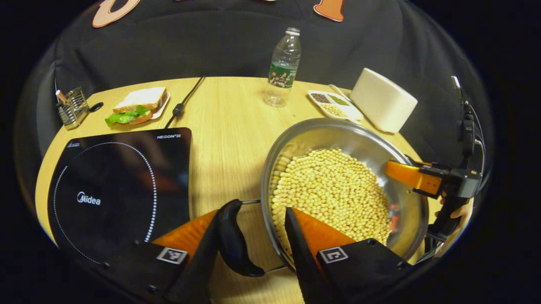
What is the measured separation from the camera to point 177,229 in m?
0.090

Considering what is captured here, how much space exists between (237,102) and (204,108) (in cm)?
7.4

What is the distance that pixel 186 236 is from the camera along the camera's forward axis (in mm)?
84

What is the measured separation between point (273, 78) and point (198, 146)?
0.805 ft

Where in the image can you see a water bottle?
(284, 65)

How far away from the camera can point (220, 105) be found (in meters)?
0.301

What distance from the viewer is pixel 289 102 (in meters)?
0.377

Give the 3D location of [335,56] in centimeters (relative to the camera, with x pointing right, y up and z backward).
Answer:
(28.5, 43.6, -50.4)

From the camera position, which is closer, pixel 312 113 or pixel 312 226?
pixel 312 226

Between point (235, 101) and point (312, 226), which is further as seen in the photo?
point (235, 101)

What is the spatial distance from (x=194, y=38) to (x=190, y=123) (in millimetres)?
382

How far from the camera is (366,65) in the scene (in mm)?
557

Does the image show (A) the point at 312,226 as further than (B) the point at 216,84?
No

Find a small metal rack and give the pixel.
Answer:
(70, 107)

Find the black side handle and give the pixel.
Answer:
(232, 243)

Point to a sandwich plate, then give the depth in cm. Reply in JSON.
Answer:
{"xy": [138, 105], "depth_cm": 21.3}

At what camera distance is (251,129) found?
10.51 inches

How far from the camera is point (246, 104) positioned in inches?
12.72

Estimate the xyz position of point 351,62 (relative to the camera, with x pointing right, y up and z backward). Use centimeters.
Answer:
(37.8, 43.6, -53.5)

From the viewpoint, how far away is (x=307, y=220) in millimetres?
119

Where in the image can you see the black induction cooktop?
[118, 187]

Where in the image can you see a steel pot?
(332, 130)

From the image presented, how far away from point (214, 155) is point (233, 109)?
0.439 feet
